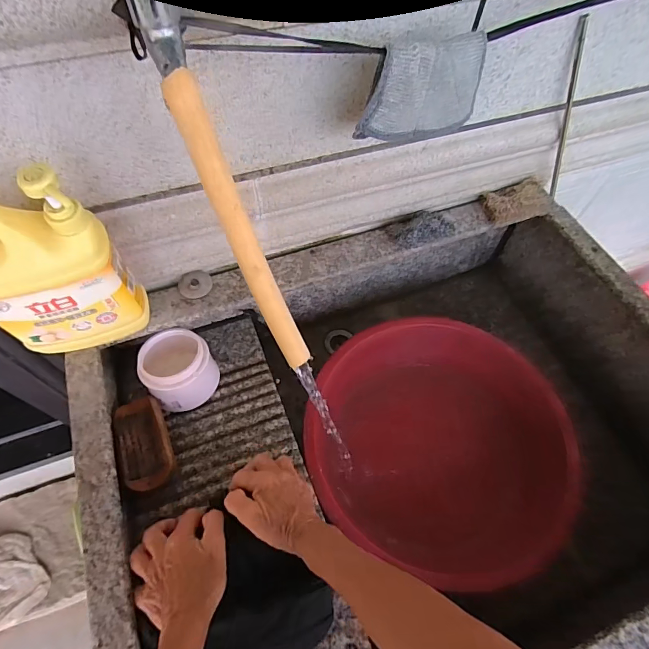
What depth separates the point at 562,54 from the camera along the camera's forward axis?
1.671 ft

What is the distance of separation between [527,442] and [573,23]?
54.1cm

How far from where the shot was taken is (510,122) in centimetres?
56.9

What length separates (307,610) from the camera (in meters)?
0.385

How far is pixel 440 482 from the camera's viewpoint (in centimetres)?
62.8

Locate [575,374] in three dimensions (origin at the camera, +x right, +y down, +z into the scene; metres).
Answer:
(0.461, 0.092, 0.746)

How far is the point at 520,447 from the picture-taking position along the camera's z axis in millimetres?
599

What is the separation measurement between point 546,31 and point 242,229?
0.453m

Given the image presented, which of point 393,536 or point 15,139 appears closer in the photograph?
point 15,139

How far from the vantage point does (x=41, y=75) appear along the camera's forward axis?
33.4 cm

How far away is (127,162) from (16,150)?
93mm

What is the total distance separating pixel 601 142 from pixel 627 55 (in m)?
0.143

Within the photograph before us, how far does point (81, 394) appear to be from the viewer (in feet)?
1.628

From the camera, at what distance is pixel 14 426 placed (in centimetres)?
111.1

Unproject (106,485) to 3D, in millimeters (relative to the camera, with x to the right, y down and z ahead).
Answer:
(-239, 177, 447)

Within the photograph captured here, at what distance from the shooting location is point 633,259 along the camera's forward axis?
49.80 inches

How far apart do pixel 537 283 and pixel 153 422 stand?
2.218 ft

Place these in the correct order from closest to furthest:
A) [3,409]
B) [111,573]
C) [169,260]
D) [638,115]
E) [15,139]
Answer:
[15,139]
[111,573]
[169,260]
[638,115]
[3,409]

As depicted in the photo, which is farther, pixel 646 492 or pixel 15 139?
pixel 646 492

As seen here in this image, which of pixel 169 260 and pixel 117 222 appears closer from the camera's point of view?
pixel 117 222

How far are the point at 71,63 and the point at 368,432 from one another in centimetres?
58.2

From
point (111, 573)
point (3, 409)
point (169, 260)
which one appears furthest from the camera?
point (3, 409)

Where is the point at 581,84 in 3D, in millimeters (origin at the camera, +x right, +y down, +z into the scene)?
(355, -331, 562)
